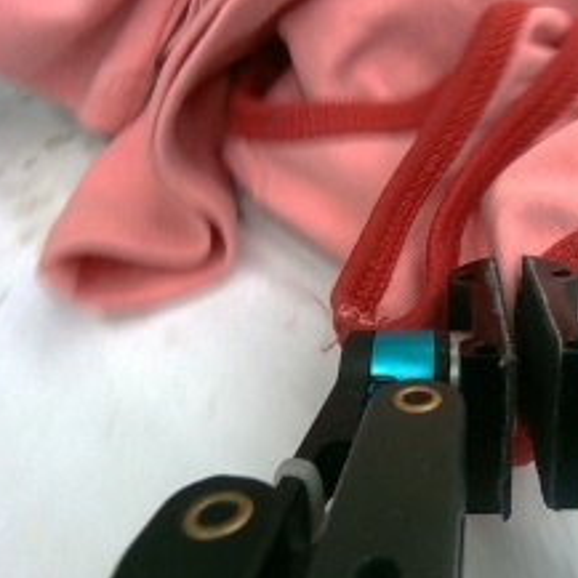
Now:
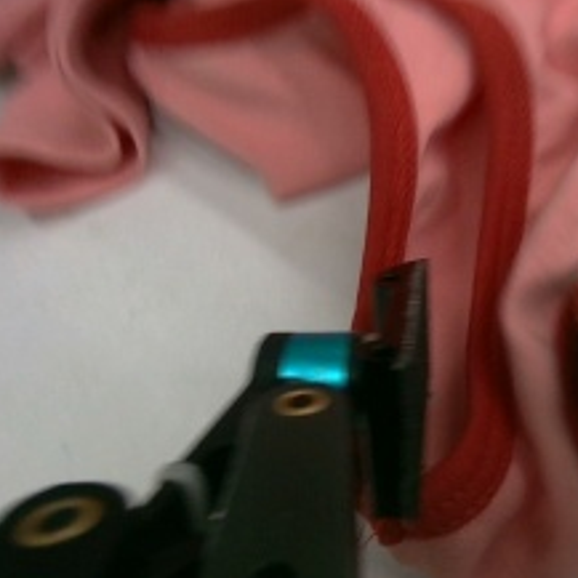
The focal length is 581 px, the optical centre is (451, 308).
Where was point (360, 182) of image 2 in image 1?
hidden
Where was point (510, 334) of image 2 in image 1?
out of view
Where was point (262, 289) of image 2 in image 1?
hidden
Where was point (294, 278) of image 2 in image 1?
hidden
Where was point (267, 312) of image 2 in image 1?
hidden
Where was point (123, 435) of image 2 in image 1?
out of view
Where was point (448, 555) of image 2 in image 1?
out of view
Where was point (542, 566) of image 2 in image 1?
out of view
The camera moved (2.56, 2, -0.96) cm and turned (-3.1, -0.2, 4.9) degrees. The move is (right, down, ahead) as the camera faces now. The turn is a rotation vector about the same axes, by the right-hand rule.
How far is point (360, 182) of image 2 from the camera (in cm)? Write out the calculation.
Same point in image 1: hidden, so can't triangulate
Depth ≈ 14.0 cm
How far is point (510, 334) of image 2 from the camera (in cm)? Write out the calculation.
Same point in image 1: out of view, so can't triangulate
Depth ≈ 9.6 cm
